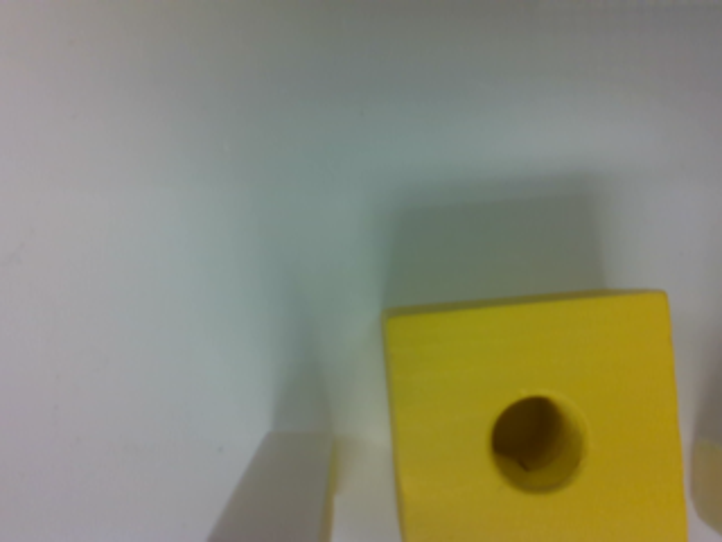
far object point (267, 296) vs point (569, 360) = point (267, 296)
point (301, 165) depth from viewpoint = 15 centimetres
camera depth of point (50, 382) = 15 centimetres
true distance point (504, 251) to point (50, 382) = 10 centimetres
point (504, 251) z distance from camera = 15 centimetres
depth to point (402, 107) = 15 centimetres
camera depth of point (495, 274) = 15 centimetres
